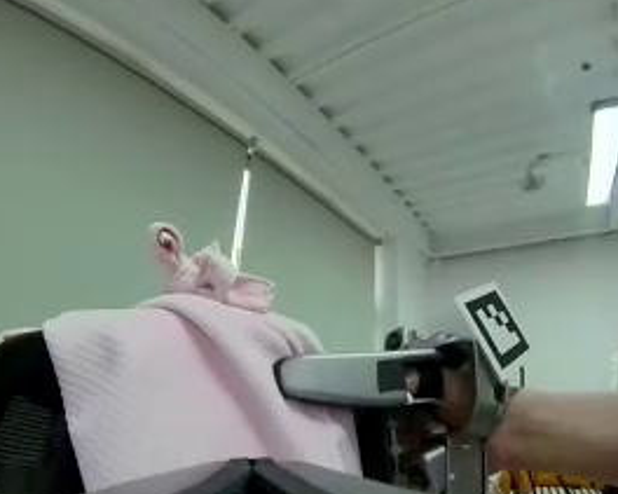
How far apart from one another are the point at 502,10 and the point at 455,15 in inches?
9.64

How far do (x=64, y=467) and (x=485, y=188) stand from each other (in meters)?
3.492

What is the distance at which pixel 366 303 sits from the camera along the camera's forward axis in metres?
3.079

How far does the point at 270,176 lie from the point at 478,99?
4.775ft

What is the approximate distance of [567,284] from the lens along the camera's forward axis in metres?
3.152

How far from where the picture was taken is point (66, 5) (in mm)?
1204

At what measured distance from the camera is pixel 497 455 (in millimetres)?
223

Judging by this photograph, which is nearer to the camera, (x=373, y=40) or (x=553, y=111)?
(x=373, y=40)

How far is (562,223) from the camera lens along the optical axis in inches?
128.77

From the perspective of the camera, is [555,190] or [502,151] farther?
[555,190]

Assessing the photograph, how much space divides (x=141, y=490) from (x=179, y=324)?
0.125 meters

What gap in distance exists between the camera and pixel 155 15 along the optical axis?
142.7 centimetres

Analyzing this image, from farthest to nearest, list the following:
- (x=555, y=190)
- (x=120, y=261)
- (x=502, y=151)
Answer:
1. (x=555, y=190)
2. (x=502, y=151)
3. (x=120, y=261)

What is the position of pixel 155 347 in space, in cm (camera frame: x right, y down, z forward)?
(-8.2, 5.4, 17.3)

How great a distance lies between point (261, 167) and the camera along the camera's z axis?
2248 millimetres

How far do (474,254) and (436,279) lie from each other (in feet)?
1.618

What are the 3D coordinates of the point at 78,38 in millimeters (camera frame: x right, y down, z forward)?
(-1036, -1022, 1339)

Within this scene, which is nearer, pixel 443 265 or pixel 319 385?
pixel 319 385

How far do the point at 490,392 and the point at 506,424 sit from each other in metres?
0.041

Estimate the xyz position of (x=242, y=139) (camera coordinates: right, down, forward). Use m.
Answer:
(-0.398, -0.673, 2.128)

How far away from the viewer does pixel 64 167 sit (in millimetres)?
1230

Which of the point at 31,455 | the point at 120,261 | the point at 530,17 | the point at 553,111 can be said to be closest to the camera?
the point at 31,455

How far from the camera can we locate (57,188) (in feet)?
3.928
